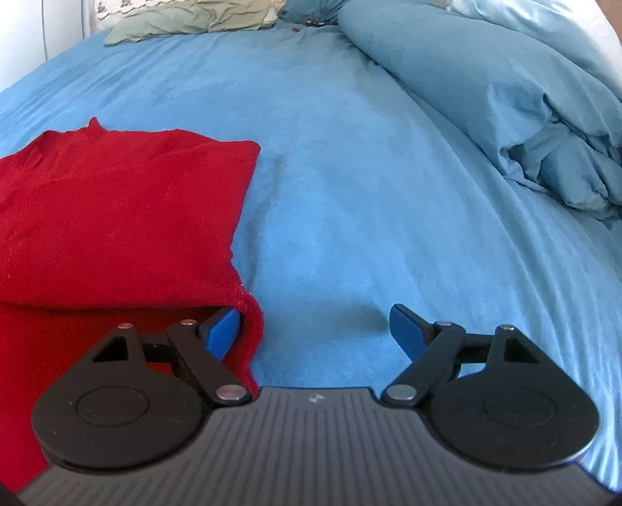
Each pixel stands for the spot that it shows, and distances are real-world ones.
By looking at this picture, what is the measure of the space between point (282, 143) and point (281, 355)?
211mm

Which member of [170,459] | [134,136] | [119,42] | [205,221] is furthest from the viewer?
[119,42]

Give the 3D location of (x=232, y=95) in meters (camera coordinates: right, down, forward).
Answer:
(-0.120, -0.217, 0.362)

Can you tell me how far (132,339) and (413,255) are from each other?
174 mm

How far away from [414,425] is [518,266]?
0.210 m

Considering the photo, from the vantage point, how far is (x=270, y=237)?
0.615 ft

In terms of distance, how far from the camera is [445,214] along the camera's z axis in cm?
22.8

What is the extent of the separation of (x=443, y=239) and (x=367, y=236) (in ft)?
0.206

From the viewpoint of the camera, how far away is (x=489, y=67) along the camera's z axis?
0.810ft

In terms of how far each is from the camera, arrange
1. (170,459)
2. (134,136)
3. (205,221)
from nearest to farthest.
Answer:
(170,459)
(205,221)
(134,136)

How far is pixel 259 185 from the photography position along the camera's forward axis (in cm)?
22.4

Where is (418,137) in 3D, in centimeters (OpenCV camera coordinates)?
(12.4, -13.4, 31.8)

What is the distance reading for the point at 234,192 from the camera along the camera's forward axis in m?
0.174

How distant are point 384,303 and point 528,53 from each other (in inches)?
14.03

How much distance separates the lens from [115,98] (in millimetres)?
353

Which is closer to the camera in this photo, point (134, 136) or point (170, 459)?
point (170, 459)

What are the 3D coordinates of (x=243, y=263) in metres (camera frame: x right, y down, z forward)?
(-0.044, 0.009, 0.169)

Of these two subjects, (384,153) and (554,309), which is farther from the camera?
(384,153)

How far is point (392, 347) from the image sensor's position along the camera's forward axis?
144 millimetres

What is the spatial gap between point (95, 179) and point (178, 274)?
123 millimetres

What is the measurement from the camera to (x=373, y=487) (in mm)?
34

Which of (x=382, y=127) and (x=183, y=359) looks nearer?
(x=183, y=359)

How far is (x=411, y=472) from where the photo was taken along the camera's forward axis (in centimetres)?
3.6
